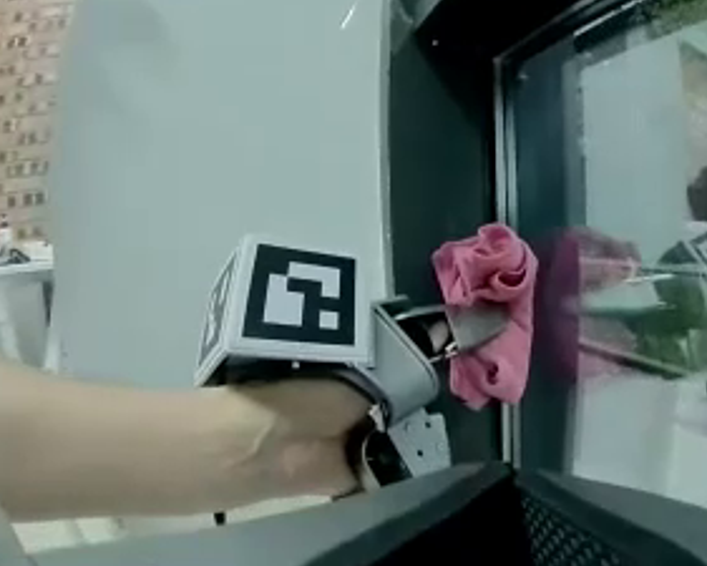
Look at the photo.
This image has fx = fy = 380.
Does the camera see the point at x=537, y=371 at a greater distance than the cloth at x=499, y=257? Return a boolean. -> True
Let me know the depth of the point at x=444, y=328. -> 0.250 m.
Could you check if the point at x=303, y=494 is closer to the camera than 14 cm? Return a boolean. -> False
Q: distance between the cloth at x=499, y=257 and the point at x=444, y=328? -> 0.068 m.
